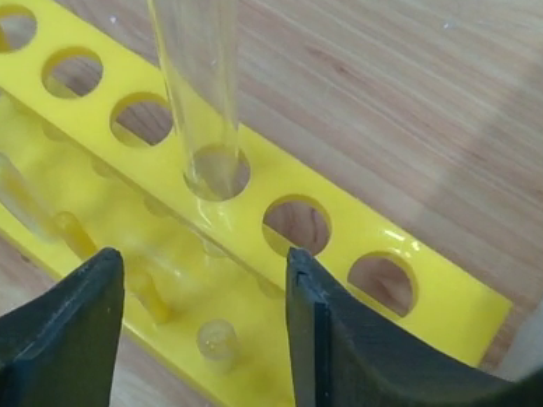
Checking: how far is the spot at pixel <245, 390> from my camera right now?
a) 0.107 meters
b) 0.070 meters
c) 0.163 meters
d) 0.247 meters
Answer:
d
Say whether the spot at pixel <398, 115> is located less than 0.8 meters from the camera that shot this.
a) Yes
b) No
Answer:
a
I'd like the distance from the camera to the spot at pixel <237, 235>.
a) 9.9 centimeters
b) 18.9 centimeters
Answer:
b
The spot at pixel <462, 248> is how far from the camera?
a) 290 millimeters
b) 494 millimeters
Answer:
a
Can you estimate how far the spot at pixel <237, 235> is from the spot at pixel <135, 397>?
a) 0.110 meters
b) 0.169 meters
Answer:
a
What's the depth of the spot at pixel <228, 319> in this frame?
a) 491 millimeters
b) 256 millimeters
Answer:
b
